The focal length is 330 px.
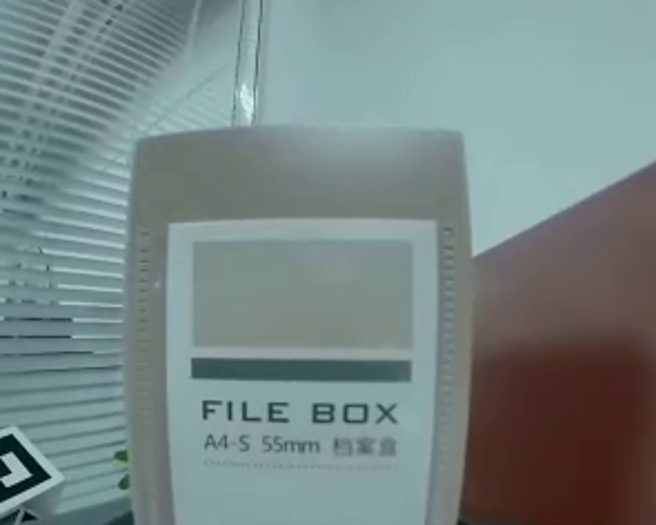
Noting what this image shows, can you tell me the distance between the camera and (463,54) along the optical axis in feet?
2.416

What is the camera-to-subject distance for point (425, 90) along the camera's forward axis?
73.8 centimetres

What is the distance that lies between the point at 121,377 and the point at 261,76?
2.382ft

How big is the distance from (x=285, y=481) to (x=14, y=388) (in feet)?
1.565

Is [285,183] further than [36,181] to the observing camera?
No

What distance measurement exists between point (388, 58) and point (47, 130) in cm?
72.8

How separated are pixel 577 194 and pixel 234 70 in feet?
2.540

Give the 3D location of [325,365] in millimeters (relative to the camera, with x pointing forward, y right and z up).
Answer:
(52, 0, -16)

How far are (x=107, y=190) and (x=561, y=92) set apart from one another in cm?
89.2

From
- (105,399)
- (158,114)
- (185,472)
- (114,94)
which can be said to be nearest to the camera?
(185,472)

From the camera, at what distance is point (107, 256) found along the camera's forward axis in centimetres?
45.2

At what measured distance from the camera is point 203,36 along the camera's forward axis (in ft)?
2.201

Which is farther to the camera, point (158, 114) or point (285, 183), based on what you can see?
point (158, 114)

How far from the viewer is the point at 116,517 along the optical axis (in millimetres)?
53

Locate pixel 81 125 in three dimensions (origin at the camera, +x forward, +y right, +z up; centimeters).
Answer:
(43.7, -36.8, 22.7)

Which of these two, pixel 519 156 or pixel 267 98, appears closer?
pixel 519 156

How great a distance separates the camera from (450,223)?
57 mm

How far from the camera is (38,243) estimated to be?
0.368 m

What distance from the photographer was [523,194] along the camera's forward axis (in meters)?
0.638

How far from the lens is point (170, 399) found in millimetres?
49

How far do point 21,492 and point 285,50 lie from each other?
1003 mm

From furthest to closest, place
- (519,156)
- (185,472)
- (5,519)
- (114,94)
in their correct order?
1. (519,156)
2. (114,94)
3. (5,519)
4. (185,472)

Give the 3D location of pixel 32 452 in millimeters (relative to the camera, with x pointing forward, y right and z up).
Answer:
(136, -178, -107)
